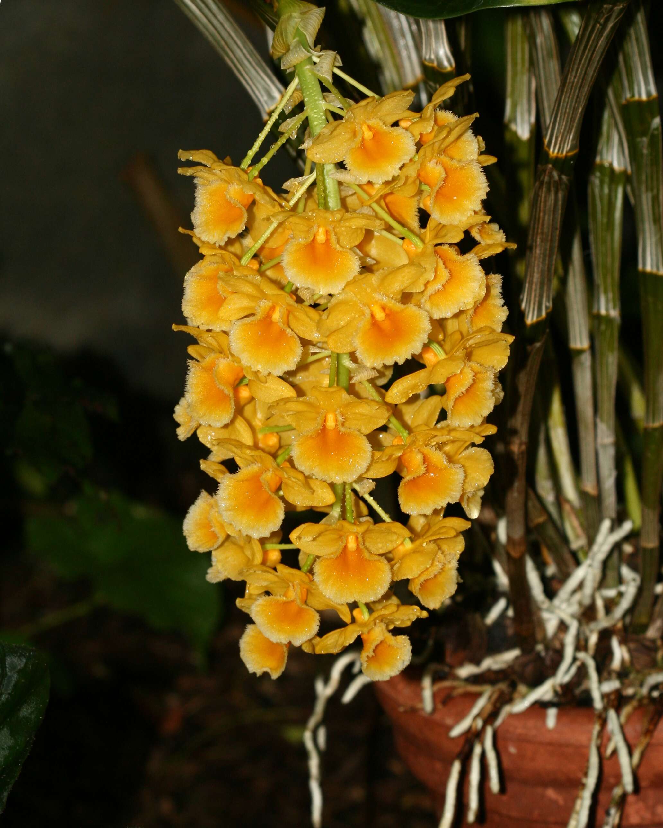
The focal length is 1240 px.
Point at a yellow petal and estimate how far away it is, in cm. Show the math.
Pixel: (332, 454)
Edge pixels: (292, 452), (372, 456)
Span in pixels = √((372 - 292)² + (456 - 452)²) = 80 px
Real span ≈ 2.4 cm
Depth = focal length · real span / span in pixels = 1240 · 2.4 / 80 = 37.2 cm
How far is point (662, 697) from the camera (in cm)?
53.1
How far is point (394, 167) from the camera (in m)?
0.38
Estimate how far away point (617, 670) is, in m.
0.55
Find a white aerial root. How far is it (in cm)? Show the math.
Pixel: (474, 782)
Edge pixels: (471, 824), (478, 739)
Span in pixels = √((478 - 471)² + (824 - 739)²) = 85 px
Real span ≈ 3.6 cm
Depth = focal length · real span / span in pixels = 1240 · 3.6 / 85 = 52.5 cm
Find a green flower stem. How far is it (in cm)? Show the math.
Pixel: (269, 123)
Edge pixels: (242, 169), (297, 78)
Span in pixels = √((297 - 242)² + (169 - 78)²) = 106 px
Real span ≈ 3.4 cm
Depth = focal length · real span / span in pixels = 1240 · 3.4 / 106 = 39.8 cm
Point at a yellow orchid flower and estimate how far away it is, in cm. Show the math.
Pixel: (437, 469)
Edge pixels: (364, 473), (491, 463)
Span in pixels = √((491 - 364)² + (473 - 463)²) = 127 px
Real span ≈ 4.1 cm
Depth = focal length · real span / span in pixels = 1240 · 4.1 / 127 = 40.0 cm
